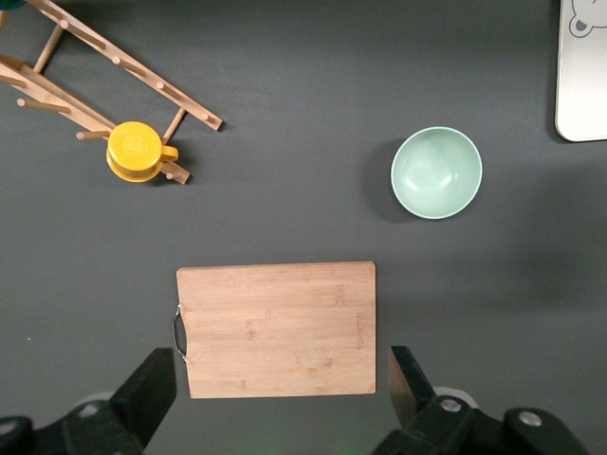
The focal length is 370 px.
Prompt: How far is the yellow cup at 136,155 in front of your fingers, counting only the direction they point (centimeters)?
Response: 33.2 cm.

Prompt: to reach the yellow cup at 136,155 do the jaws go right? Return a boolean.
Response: False

